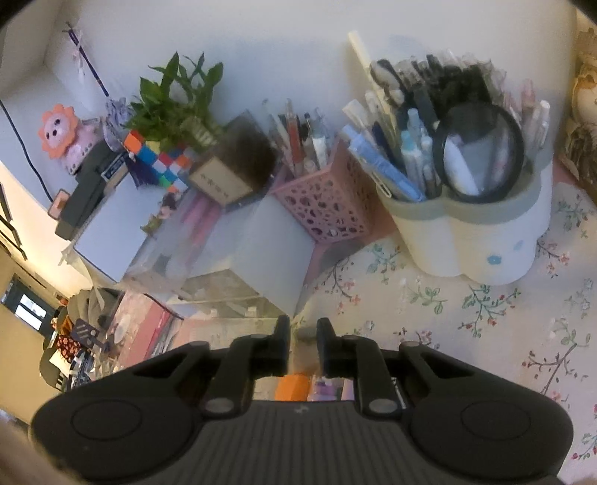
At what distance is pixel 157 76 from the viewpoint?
22.5 centimetres

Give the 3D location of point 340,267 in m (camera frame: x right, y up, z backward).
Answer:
(0.038, -0.008, -0.267)

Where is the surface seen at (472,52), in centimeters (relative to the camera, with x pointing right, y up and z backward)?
(14.9, 18.1, -15.6)

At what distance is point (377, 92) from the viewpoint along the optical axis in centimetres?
16.6

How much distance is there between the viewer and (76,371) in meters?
1.07

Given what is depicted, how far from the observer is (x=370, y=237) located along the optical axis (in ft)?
0.96

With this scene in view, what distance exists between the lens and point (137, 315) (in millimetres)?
547

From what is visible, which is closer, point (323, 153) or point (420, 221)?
point (420, 221)

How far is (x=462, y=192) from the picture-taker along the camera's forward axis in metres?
0.14

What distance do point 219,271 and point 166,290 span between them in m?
0.11

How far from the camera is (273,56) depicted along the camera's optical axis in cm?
21.2

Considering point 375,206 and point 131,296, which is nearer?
point 375,206

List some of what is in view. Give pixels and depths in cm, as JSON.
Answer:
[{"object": "white flower-shaped holder", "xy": [473, 239], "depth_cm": 15.1}]

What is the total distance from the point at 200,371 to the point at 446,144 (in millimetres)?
154

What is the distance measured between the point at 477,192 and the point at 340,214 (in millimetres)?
160

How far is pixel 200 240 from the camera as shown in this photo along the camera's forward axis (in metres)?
0.29

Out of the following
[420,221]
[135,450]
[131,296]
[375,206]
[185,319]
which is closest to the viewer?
[135,450]

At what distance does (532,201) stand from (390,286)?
147mm
